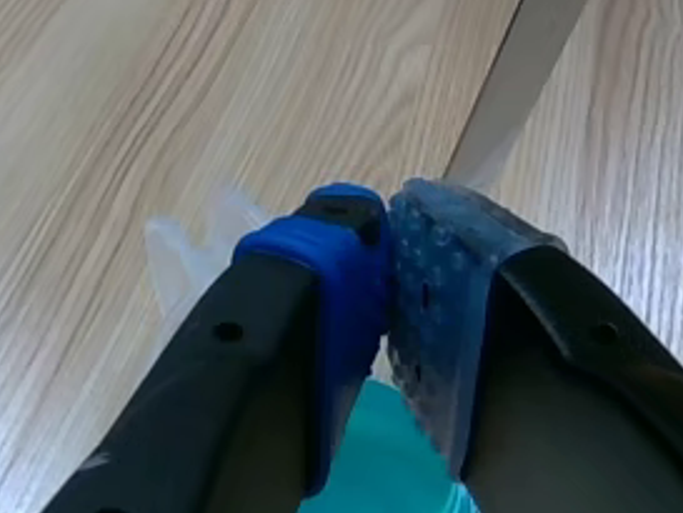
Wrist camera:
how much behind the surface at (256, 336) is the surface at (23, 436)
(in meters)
0.227

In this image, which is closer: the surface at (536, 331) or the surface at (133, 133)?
surface at (536, 331)

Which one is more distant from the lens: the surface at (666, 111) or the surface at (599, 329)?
surface at (666, 111)

